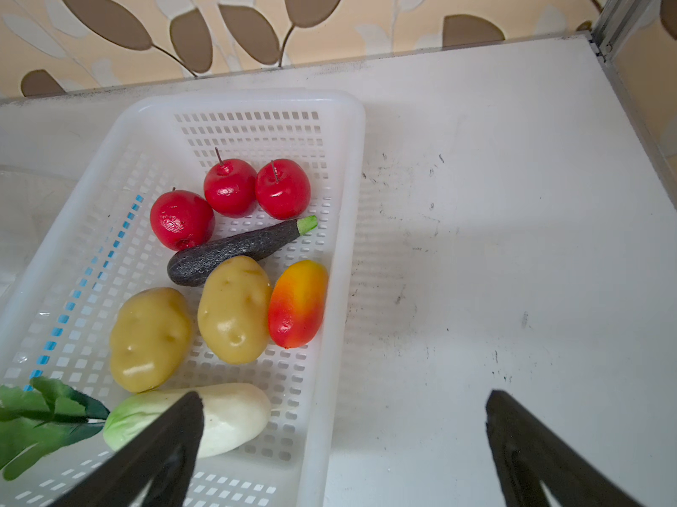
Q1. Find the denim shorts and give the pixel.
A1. I don't see any denim shorts in this image.

Q2. Can you see a red-yellow fruit? Return a boolean.
A2. True

Q3. I'd like to know the distance between the white perforated basket located at <347, 263> and pixel <480, 267>. In millimeters, please.
A3. I'd say 165 millimeters.

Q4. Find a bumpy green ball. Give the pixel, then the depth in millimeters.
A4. I can't answer that: there isn't a bumpy green ball in the photo.

Q5. What is the depth value of pixel <542, 285>? In millimeters, please.
A5. Estimated at 272 millimeters.

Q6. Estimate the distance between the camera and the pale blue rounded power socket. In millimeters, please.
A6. I can't find the pale blue rounded power socket in this picture.

Q7. Find the eggplant. Give the pixel, then the depth in millimeters.
A7. <237, 250>, 299 millimeters

